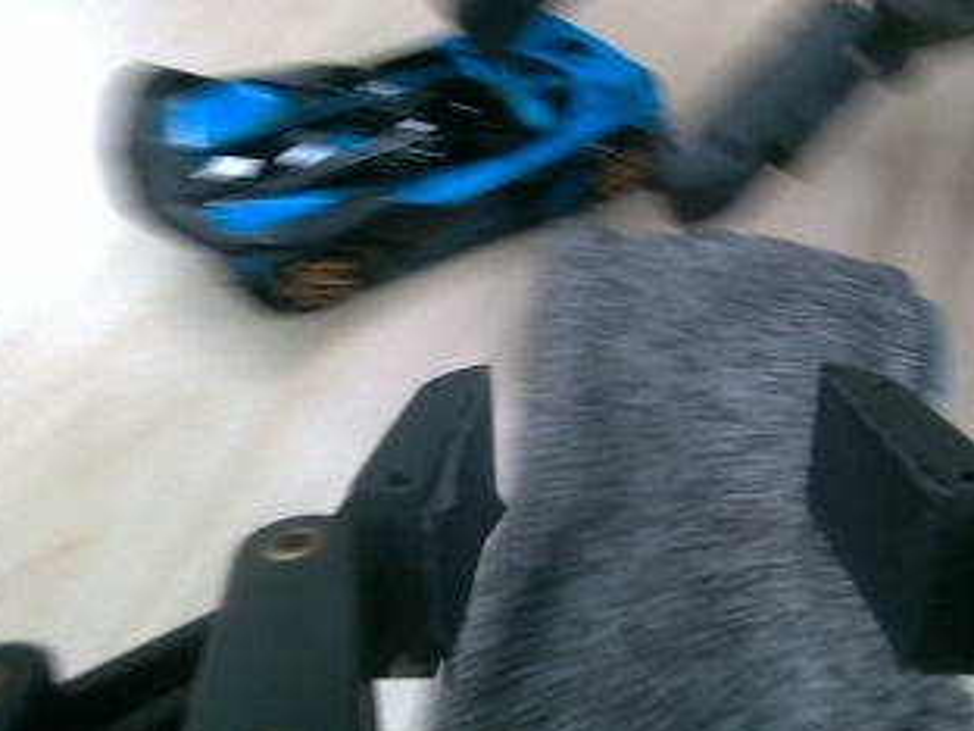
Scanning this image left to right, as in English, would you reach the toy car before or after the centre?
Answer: Before.
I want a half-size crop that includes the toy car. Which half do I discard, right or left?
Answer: Right.
